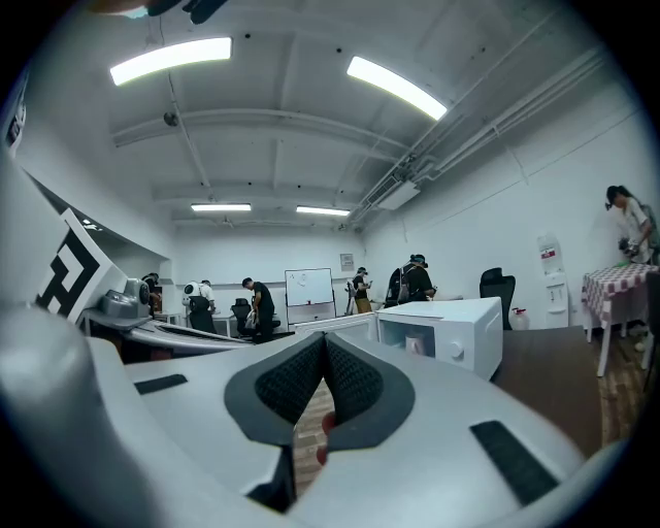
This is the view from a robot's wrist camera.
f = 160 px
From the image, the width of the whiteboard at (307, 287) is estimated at 1152 mm.
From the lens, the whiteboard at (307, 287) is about 3847 mm away.
